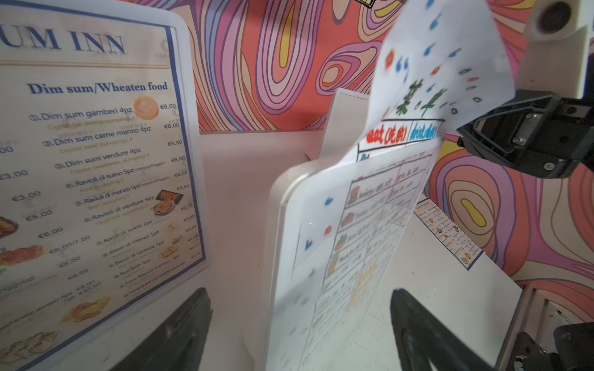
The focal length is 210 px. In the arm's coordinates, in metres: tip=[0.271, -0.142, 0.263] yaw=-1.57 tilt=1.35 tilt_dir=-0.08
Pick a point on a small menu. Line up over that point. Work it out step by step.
Small menu: at (102, 229)
Spot straight below the gripper: (279, 323)
Error right in the picture ≈ -0.153 m
Error up in the picture ≈ 0.081 m
Picture right, in the arm's axes = (cos(yaw), sin(yaw)) = (cos(-1.57), sin(-1.57)) = (0.001, -1.000)
Picture up, in the arm's axes = (-sin(yaw), cos(yaw)) = (1.000, 0.001)
Move = error right × picture right + error up × picture up = -0.153 × (0.001, -1.000) + 0.081 × (1.000, 0.001) = (0.081, 0.153) m
Target = tip + move = (0.271, -0.142) + (0.081, 0.153) = (0.352, 0.011) m
Length of the move = √(0.081² + 0.153²) = 0.173 m
Lined up already (within 0.02 m)? 0.173 ≥ 0.02, so no
